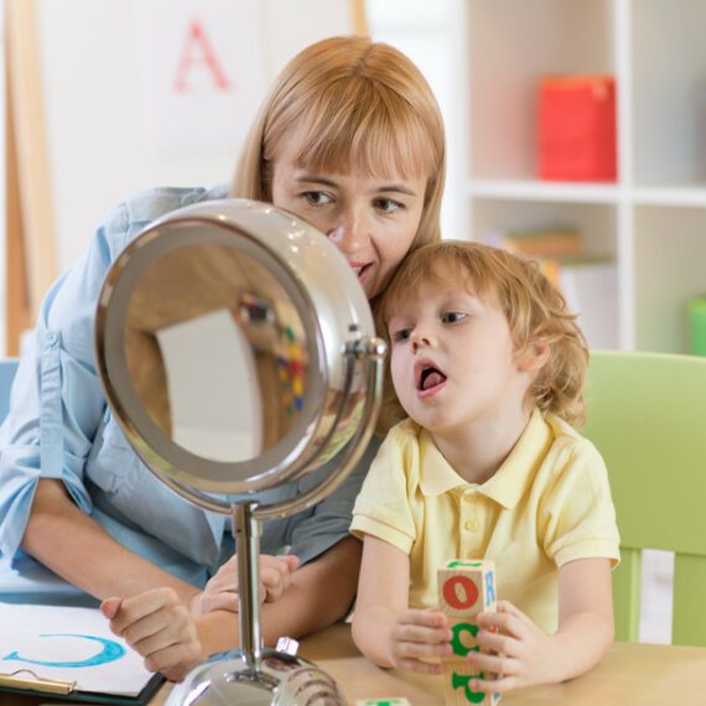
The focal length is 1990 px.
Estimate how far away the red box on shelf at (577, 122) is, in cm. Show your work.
Edge pixels: (577, 74), (577, 182)
Real size ≈ 18.7 cm
Size in the image = 182 - 74 = 108 px
Depth = focal length · real size / size in the image = 1990 · 18.7 / 108 = 344.6 cm
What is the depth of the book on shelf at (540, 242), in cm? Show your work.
Edge pixels: (486, 242), (582, 234)
Real size ≈ 18.1 cm
Size in the image = √((582 - 486)² + (242 - 234)²) = 96 px
Depth = focal length · real size / size in the image = 1990 · 18.1 / 96 = 375.2 cm
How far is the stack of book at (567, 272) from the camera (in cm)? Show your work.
Edge pixels: (496, 231), (614, 350)
Real size ≈ 30.4 cm
Size in the image = √((614 - 496)² + (350 - 231)²) = 168 px
Depth = focal length · real size / size in the image = 1990 · 30.4 / 168 = 360.1 cm
